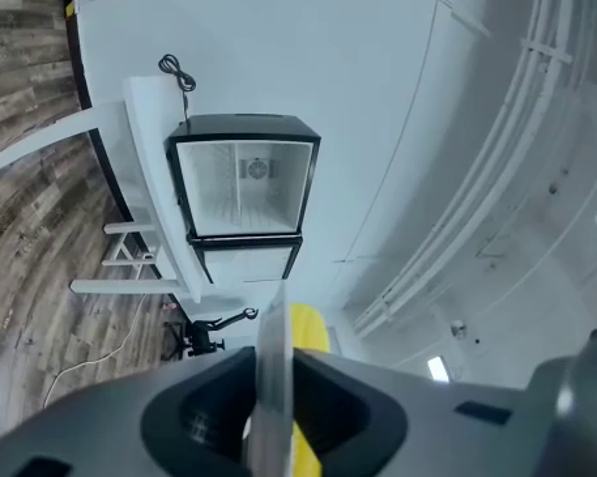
[request] Length of the straight line joining the surface at (96, 196) and the surface at (224, 272)?
[reply] approximately 1017 millimeters
[request] Range to the surface at (410, 126)?
[reply] approximately 1325 millimeters
[request] The surface at (96, 196) — depth?
[reply] approximately 878 millimeters
[request] From where the camera stands, is the surface at (263, 408) or the surface at (106, 231) closer?
[reply] the surface at (263, 408)
[request] How far away from the viewer does the surface at (224, 272) sit?
[reply] approximately 942 millimeters
